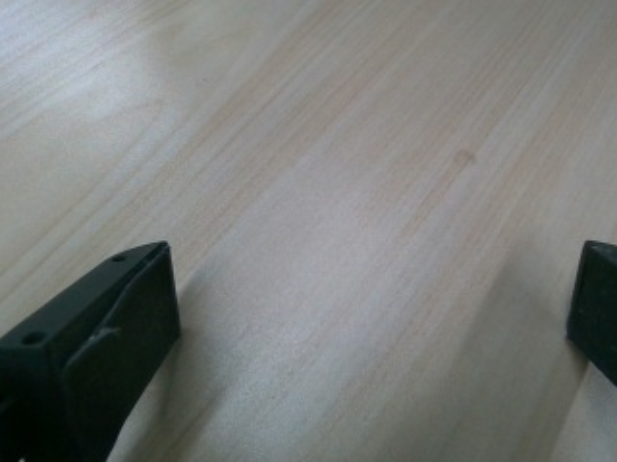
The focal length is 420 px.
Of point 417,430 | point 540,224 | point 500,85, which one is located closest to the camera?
point 417,430

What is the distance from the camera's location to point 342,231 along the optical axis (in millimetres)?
113

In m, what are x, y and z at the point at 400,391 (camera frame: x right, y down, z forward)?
(0.021, 0.037, 0.094)

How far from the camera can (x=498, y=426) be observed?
0.294 ft

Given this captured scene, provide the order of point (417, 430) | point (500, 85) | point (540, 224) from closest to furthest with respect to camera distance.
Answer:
point (417, 430), point (540, 224), point (500, 85)

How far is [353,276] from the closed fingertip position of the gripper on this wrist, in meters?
0.008

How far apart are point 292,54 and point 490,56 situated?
0.068 metres

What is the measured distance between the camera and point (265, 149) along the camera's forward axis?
12.6 centimetres

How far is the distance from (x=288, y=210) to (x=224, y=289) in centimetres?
2.7

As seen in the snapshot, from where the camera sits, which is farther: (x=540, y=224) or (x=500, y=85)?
(x=500, y=85)

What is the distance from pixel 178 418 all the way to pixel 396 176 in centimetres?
8.3

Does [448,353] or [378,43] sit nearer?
[448,353]

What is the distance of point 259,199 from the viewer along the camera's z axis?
118mm

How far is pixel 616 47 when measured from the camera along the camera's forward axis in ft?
0.462

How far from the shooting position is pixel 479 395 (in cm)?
9.3

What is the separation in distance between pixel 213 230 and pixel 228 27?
0.265ft

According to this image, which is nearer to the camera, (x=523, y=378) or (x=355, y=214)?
(x=523, y=378)

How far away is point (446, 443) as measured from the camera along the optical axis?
0.089 meters

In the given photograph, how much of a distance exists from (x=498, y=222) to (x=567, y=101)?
0.054m

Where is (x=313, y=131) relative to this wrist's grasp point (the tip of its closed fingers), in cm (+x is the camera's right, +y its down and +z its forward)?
(-1.4, -3.8, 1.5)

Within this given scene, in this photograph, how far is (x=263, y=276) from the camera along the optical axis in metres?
0.108

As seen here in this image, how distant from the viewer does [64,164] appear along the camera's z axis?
12.6 cm

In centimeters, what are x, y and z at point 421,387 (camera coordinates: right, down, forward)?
(2.6, 3.6, 9.4)

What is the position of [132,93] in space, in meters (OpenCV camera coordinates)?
(-0.057, -0.045, 0.138)

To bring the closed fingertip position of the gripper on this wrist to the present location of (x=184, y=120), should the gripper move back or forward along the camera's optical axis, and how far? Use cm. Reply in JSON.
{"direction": "forward", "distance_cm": 2.0}

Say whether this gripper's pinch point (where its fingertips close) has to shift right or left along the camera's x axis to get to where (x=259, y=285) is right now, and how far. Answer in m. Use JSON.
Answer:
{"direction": "left", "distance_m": 0.028}

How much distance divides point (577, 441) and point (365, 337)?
5.1 centimetres
